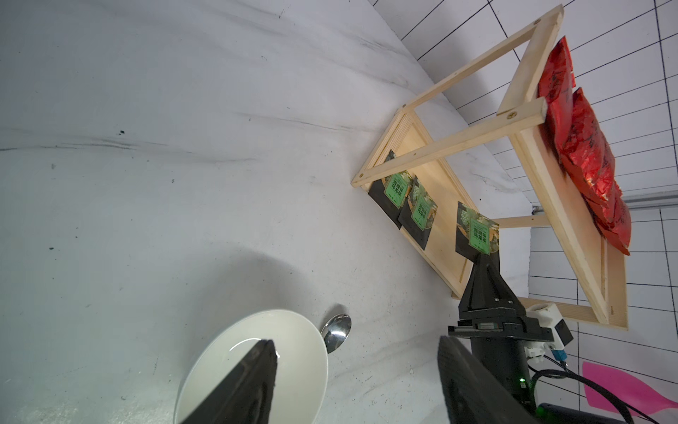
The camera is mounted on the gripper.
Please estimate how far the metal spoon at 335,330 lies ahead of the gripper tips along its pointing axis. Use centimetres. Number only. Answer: 13.8
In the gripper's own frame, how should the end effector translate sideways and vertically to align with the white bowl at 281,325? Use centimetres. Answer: 7.2 to the left and 11.9 down
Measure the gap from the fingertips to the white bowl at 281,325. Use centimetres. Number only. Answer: 17.6
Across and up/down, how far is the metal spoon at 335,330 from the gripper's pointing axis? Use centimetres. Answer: 1.9 to the left and 16.5 down
